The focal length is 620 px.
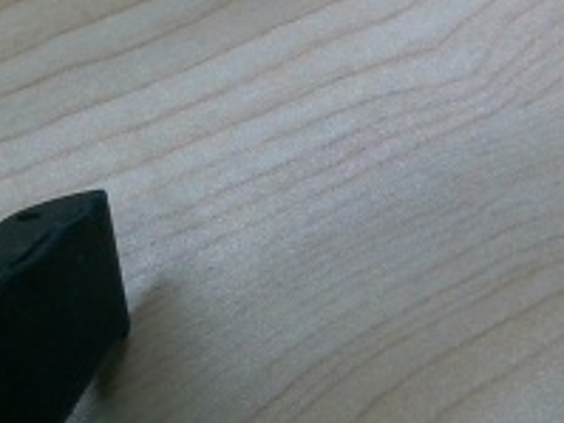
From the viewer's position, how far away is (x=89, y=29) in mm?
125

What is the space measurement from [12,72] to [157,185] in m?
0.038

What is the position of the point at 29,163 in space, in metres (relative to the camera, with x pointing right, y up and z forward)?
(-0.043, 0.008, 0.115)

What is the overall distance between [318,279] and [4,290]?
0.047 m

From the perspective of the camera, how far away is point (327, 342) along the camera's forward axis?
0.095 m

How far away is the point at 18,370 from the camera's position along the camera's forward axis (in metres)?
0.068

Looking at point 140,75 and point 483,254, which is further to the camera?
point 140,75

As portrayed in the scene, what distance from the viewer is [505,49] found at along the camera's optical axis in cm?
11.2

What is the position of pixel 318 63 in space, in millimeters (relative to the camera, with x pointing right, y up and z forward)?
(7, 27, 116)

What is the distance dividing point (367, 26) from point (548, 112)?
3.8 cm

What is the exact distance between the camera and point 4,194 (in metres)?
0.113

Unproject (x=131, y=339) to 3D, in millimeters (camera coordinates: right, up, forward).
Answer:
(-23, -20, 100)

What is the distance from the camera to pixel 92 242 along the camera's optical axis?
0.082 metres

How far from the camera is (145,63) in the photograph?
0.396 ft

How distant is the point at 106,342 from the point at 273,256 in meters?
0.028

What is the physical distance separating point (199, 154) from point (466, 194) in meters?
0.047

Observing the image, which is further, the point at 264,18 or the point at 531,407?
the point at 264,18

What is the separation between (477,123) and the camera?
10.7cm

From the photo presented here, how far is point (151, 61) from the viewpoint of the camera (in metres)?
0.121

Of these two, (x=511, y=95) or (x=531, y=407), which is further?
(x=511, y=95)
